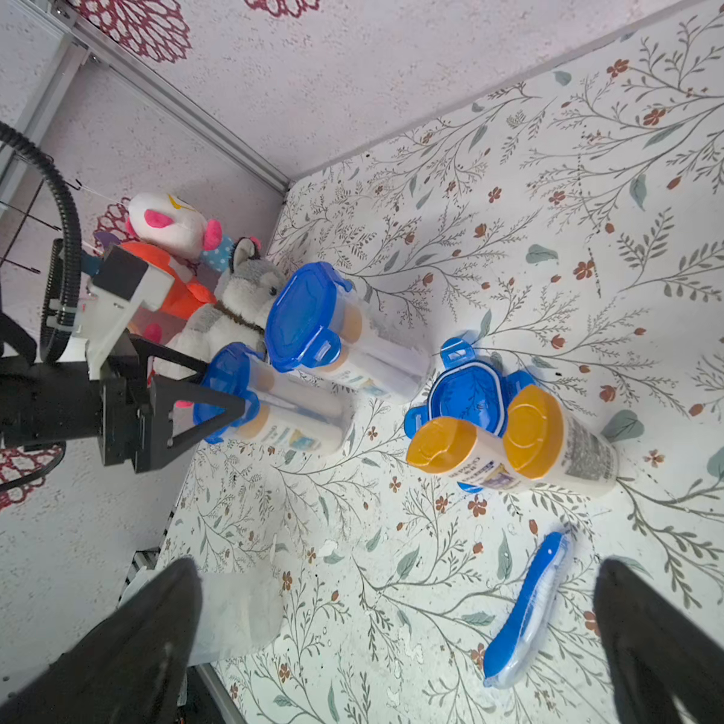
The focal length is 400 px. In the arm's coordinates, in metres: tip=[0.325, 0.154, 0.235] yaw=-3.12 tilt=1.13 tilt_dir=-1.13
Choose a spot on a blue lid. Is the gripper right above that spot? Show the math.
Blue lid: pixel (228, 373)
Spot straight below the gripper: (646, 593)
Offset right in the image ≈ -0.271 m
Offset up in the image ≈ 0.165 m
Image right, in the arm's axes = (cos(yaw), sin(yaw)) = (cos(-3.12), sin(-3.12)) = (-1.000, -0.022)
Image up, in the arm's axes = (-sin(yaw), cos(yaw)) = (0.022, -1.000)
Move = offset right × image right + offset up × image up = -0.271 × (-1.000, -0.022) + 0.165 × (0.022, -1.000) = (0.275, -0.159) m
Goal = tip + move = (0.325, 0.154) + (0.275, -0.159) = (0.600, -0.005) m
Length of the move = √(0.275² + (-0.159)²) = 0.318 m
Lined up (within 0.02 m)? 0.318 ≥ 0.02, so no
